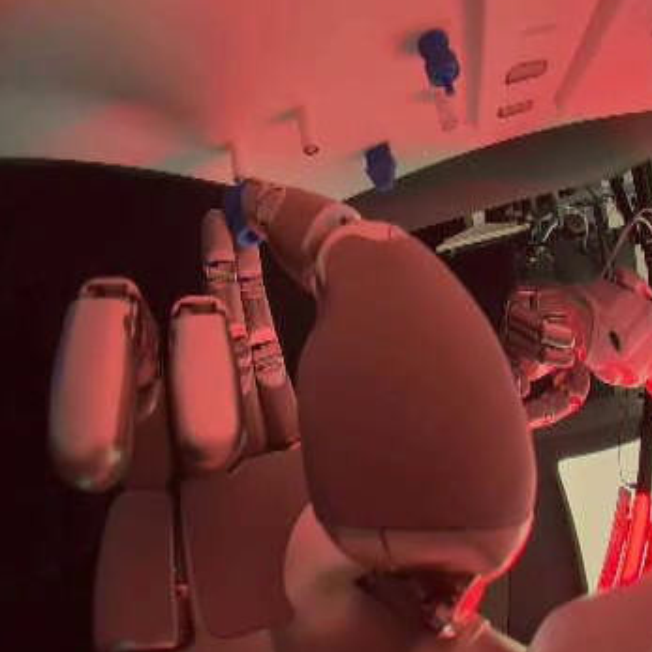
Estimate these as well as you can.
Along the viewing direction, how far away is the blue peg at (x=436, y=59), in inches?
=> 2.8
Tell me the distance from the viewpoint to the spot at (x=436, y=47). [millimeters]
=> 69
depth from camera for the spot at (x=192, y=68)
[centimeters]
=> 6.2
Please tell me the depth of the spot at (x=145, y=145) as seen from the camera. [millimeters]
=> 88
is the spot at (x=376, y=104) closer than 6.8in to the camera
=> Yep.
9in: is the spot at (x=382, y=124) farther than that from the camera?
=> Nope.
